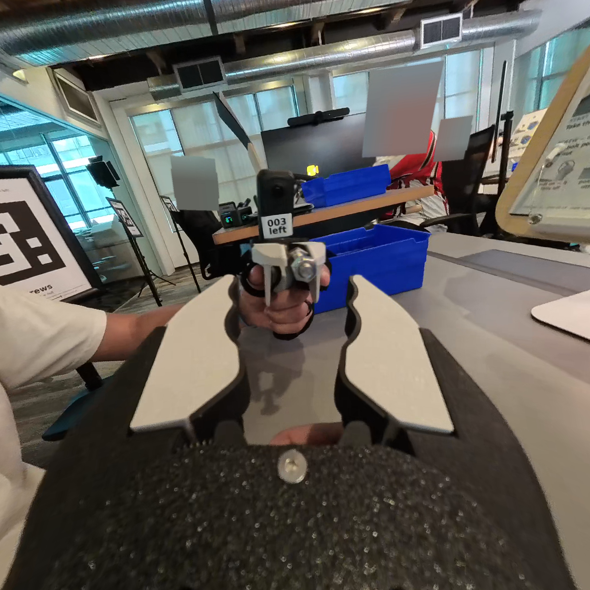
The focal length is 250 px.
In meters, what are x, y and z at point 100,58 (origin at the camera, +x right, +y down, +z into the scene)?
(-2.645, -3.217, 3.368)

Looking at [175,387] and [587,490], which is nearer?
[175,387]

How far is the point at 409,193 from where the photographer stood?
813 millimetres

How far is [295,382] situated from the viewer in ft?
1.00

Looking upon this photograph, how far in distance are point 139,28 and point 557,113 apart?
3661mm

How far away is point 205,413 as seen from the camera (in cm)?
6.3

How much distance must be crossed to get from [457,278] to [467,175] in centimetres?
119.8

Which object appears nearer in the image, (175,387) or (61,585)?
(61,585)

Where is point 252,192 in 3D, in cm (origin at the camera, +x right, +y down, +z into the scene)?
(-83.5, -200.3, 482.3)

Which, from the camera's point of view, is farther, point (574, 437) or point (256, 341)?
point (256, 341)

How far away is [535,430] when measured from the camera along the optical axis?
19.9 cm

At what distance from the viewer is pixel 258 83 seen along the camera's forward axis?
4.23 metres

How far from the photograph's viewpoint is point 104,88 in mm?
3654

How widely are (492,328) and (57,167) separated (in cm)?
574.7

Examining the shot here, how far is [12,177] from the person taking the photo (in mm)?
512

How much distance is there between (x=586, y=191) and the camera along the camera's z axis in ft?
0.81

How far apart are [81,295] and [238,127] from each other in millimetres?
974
